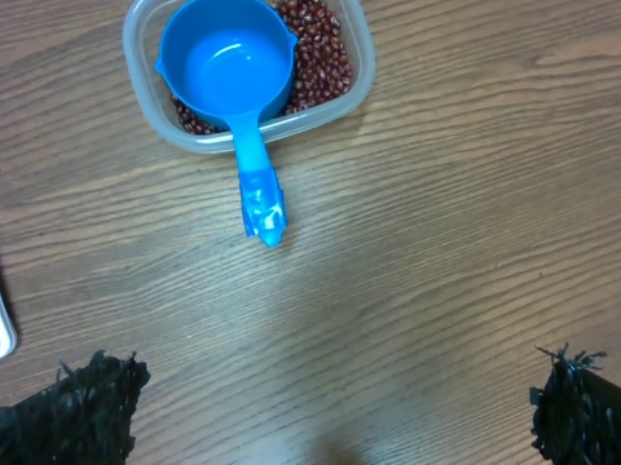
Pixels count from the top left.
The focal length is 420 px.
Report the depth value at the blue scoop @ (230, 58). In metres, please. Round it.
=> 0.33 metres
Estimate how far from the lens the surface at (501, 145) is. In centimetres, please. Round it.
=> 36 centimetres
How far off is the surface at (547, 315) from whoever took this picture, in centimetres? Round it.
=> 36 centimetres
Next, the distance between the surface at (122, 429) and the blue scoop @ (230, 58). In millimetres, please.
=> 294 millimetres
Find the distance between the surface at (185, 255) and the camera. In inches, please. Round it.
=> 14 inches
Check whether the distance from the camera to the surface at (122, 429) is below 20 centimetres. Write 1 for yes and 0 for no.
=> 1
